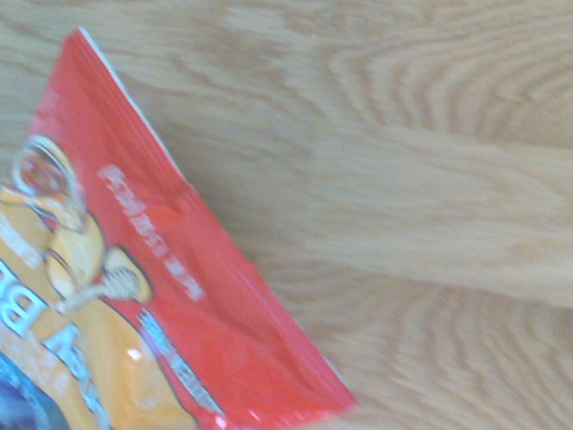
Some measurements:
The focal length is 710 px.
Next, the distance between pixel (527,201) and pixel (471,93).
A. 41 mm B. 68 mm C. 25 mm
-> A.
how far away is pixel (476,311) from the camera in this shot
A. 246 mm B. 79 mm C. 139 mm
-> A.
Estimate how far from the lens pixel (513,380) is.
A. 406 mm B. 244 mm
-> B.
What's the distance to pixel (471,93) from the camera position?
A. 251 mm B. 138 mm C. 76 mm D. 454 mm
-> A.
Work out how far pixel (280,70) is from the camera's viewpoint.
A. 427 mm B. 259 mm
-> B.
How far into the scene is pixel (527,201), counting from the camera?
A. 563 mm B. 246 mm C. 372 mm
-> B.
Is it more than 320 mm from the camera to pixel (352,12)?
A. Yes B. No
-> B.
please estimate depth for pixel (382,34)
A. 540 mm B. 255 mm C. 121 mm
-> B.
